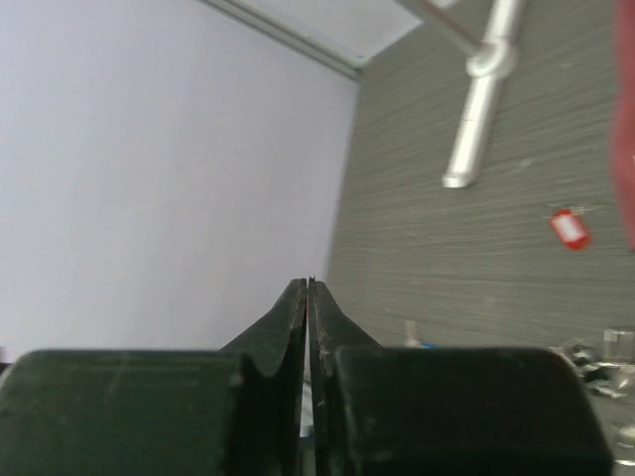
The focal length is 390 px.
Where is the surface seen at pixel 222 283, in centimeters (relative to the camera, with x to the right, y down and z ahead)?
(-17.9, 8.1, 78.2)

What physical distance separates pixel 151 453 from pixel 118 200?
751 mm

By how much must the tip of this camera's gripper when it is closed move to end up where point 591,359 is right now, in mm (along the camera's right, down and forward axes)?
(268, 93, 216)

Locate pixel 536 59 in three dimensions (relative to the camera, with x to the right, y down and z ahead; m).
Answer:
(0.288, -0.234, 0.494)

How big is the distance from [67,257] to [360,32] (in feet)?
2.344

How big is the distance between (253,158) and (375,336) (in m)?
0.439

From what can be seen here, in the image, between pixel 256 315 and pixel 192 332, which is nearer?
pixel 192 332

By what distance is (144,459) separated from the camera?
2.9 centimetres

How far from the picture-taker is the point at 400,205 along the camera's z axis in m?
0.667

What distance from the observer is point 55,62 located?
65.3 centimetres

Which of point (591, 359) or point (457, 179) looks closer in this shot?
point (591, 359)

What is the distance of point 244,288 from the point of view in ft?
2.634

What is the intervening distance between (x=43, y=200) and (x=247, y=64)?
0.469 meters

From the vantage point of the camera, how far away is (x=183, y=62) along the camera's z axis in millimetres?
753

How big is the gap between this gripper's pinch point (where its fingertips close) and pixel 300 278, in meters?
0.714

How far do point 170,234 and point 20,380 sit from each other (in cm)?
74.4

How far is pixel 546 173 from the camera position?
44.9 cm

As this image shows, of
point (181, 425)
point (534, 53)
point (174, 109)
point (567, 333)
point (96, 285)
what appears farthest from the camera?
point (174, 109)

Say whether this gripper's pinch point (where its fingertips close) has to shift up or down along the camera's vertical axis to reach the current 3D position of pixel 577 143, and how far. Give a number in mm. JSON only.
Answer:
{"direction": "up", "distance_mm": 127}

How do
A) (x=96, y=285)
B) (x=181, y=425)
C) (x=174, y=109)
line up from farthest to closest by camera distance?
(x=174, y=109), (x=96, y=285), (x=181, y=425)

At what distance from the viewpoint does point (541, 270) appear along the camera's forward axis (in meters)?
0.428

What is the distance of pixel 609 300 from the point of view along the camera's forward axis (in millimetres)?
365

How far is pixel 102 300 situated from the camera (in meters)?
0.680

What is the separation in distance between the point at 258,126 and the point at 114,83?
277 millimetres

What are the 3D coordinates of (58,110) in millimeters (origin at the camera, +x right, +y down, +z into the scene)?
(-431, -224, 654)

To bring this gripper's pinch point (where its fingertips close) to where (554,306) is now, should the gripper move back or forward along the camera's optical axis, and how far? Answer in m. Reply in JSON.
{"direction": "forward", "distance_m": 0.258}

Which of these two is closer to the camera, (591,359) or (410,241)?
(591,359)
